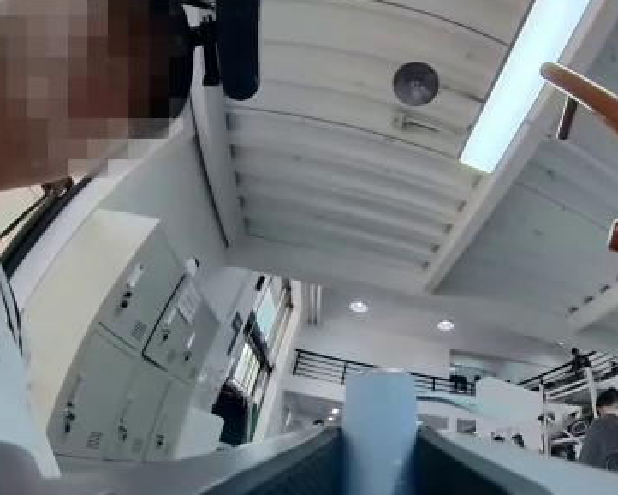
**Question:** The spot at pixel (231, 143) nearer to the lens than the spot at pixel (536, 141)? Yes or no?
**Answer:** no

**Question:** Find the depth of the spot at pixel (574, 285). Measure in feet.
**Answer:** 5.7

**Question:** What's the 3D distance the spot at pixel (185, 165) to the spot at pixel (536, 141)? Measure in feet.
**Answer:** 7.1

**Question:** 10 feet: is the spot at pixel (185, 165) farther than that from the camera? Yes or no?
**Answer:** no

